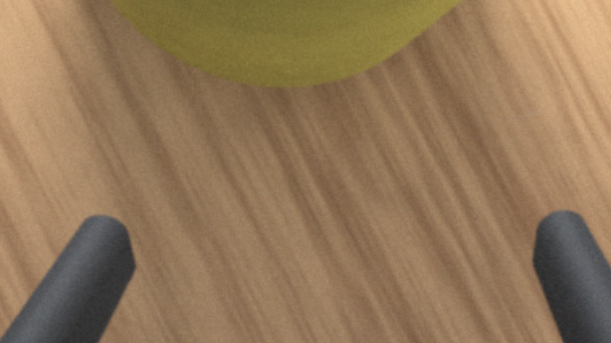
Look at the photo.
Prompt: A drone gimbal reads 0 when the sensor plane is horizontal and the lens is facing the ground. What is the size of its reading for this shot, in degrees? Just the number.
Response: 6

